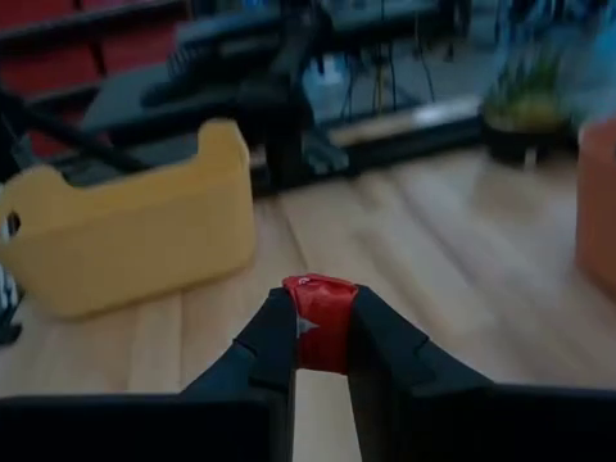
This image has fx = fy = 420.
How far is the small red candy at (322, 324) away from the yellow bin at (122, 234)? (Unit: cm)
32.6 centimetres
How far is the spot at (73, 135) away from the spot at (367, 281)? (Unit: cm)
38.7 centimetres
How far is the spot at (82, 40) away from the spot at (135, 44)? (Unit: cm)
25.7 centimetres
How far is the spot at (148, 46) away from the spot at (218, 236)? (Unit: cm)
211.5 centimetres
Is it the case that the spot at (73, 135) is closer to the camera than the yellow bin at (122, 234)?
no
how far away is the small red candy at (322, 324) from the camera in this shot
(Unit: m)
0.097 metres
